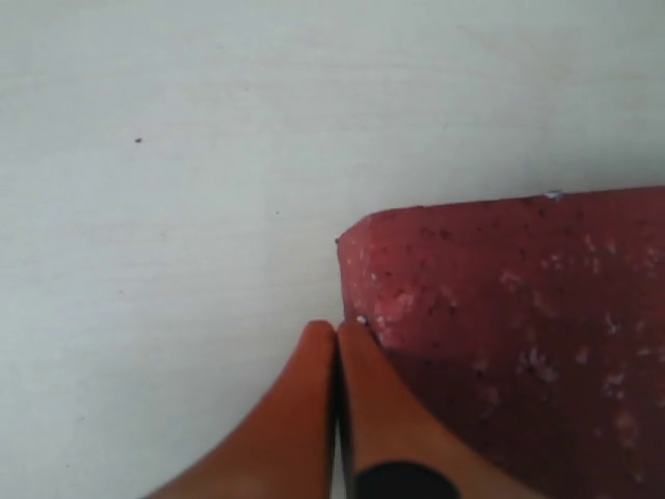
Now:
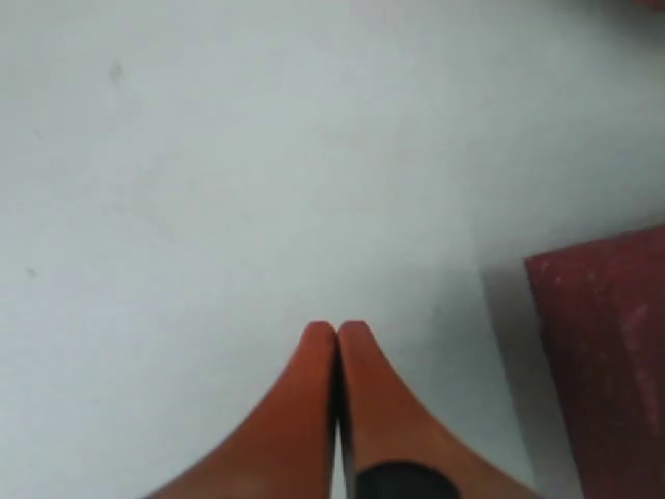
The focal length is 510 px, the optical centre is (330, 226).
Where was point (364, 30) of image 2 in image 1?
out of view
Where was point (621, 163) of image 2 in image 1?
out of view
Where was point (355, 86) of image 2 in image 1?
out of view
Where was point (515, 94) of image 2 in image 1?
out of view
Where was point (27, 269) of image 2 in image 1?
[130, 135]
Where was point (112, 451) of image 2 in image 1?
[209, 346]
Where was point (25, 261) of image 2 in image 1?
[129, 126]
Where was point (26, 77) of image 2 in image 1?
out of view
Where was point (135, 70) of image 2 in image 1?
out of view
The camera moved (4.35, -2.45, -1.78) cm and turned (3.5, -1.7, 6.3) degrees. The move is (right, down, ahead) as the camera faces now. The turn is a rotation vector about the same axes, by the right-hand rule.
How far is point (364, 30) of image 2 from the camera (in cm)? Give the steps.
Match in image 1: out of view, so can't triangulate
Depth ≈ 18.8 cm
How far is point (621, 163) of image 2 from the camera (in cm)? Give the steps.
Match in image 1: out of view, so can't triangulate
Depth ≈ 19.9 cm
